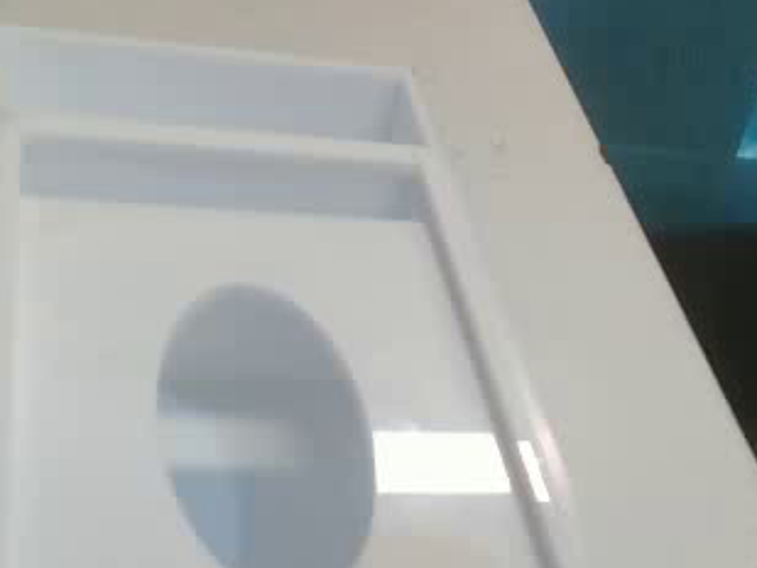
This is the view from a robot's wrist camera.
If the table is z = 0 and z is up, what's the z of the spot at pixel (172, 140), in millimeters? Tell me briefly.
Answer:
Relative to the table, the height of the spot at pixel (172, 140) is 78 mm.
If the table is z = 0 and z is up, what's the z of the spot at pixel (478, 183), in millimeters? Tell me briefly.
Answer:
Relative to the table, the height of the spot at pixel (478, 183) is 0 mm.
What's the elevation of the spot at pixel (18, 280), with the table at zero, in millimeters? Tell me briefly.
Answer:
The spot at pixel (18, 280) is 75 mm above the table.
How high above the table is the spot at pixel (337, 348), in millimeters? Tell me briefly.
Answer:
Measured up from the table, the spot at pixel (337, 348) is at 73 mm.
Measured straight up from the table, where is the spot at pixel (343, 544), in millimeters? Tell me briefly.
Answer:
Relative to the table, the height of the spot at pixel (343, 544) is 68 mm.
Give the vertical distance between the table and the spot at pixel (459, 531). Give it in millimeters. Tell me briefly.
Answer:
The spot at pixel (459, 531) is 73 mm above the table.
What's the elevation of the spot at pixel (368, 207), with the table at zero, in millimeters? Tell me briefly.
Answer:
Relative to the table, the height of the spot at pixel (368, 207) is 66 mm.
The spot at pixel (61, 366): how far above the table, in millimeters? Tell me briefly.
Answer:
Relative to the table, the height of the spot at pixel (61, 366) is 74 mm.
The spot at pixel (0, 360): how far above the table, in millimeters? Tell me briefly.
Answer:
Relative to the table, the height of the spot at pixel (0, 360) is 77 mm.
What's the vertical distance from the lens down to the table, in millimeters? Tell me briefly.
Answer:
The camera is 253 mm above the table.
